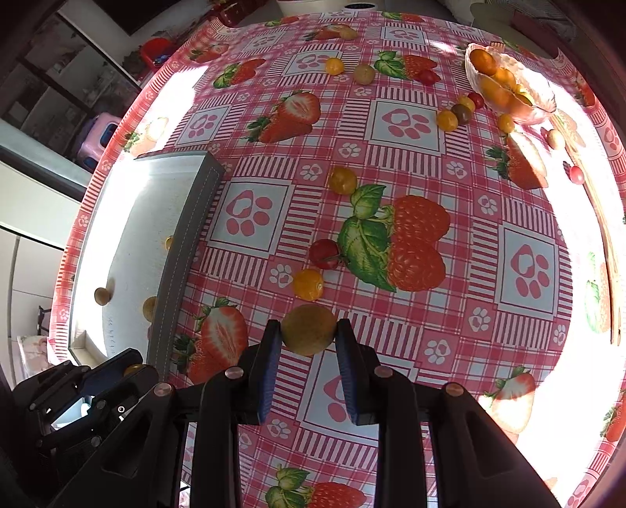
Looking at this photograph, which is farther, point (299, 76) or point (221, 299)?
point (299, 76)

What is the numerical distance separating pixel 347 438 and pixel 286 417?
0.163 ft

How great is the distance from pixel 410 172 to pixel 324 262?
0.351 feet

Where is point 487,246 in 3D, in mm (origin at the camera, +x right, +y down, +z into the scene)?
(141, -16, 148)

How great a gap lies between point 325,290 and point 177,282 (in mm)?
132

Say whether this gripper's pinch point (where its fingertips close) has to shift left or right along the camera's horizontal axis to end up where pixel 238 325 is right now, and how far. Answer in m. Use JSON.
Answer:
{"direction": "left", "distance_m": 0.056}

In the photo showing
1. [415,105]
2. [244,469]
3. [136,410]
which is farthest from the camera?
[415,105]

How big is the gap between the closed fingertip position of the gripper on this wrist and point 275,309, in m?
0.058

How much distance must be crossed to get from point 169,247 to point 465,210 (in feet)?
0.803

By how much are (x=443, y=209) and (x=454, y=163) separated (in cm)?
5.1

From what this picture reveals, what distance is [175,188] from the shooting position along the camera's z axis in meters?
0.237

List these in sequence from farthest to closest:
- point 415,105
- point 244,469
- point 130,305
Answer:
point 130,305
point 415,105
point 244,469

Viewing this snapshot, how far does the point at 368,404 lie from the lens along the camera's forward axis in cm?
6.7

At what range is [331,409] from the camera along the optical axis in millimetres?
154

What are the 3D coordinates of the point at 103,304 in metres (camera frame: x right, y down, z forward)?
(-0.256, 0.048, 0.220)

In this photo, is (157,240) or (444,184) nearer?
(444,184)

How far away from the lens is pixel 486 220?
152 millimetres

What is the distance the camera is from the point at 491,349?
13.2cm

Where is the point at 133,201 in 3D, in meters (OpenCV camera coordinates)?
(-0.236, -0.089, 0.256)

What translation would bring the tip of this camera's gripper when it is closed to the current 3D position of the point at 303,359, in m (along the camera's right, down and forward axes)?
(-0.004, 0.032, 0.039)

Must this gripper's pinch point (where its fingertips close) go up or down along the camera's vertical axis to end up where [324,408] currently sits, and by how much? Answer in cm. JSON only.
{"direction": "down", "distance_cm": 6.8}

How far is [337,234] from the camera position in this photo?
181mm

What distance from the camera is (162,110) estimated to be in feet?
0.978

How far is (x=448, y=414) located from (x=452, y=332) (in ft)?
0.351

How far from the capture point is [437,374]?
0.141m

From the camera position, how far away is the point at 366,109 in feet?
0.662
